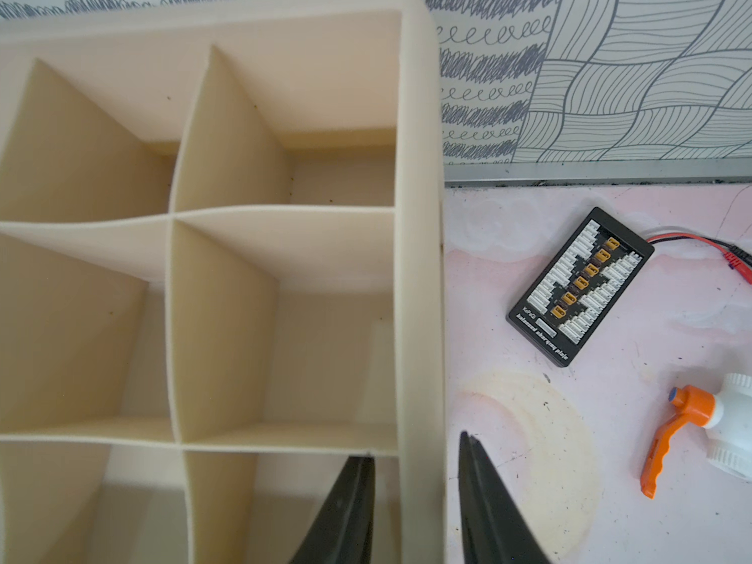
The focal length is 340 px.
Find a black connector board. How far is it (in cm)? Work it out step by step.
Location: (566, 301)
Edge pixels: (535, 344), (623, 226)
Apparent span = sqrt((623 - 535)^2 + (344 - 226)^2) = 147 px
Real span ≈ 14.3 cm
Depth = focal length * real span / apparent span = 340 * 14.3 / 147 = 33.1 cm
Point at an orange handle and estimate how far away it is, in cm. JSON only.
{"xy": [694, 401], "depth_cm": 28.4}
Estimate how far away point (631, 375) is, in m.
0.316
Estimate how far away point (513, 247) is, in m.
0.360
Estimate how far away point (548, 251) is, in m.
0.356
